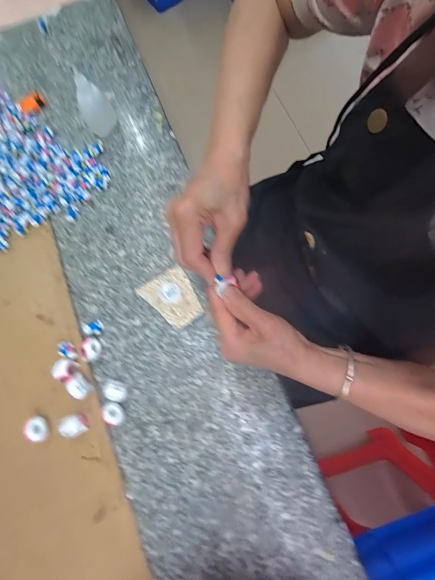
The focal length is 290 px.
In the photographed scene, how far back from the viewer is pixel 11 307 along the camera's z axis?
385mm

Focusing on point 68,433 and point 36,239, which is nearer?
point 68,433

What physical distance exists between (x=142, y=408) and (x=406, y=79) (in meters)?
0.383

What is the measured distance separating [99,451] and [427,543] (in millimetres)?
508

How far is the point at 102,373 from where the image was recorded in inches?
13.99

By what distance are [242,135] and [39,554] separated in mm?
476

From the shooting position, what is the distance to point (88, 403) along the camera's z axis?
1.138 ft

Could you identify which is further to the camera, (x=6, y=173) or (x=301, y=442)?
(x=6, y=173)

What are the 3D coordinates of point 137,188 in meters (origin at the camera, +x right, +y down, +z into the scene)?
(-0.114, -0.144, 0.416)

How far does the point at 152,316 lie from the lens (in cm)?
37.1

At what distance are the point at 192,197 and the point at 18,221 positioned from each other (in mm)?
286

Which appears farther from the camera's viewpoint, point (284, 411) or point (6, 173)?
point (6, 173)

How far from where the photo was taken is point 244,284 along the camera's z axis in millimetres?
307

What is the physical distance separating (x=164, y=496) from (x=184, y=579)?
0.258 ft

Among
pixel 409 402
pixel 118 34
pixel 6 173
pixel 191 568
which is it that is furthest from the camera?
pixel 118 34

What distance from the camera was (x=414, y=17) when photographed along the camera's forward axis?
189 millimetres

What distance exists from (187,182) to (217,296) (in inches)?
7.83

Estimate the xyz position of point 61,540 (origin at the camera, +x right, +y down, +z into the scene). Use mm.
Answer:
(-166, 267, 312)

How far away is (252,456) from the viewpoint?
0.326 m

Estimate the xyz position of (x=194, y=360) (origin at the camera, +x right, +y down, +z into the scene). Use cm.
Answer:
(-2.8, 8.6, 35.4)

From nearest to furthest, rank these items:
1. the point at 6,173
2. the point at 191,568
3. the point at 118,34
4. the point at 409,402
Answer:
1. the point at 409,402
2. the point at 191,568
3. the point at 6,173
4. the point at 118,34

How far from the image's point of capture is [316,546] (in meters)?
0.303

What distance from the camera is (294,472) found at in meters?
0.319
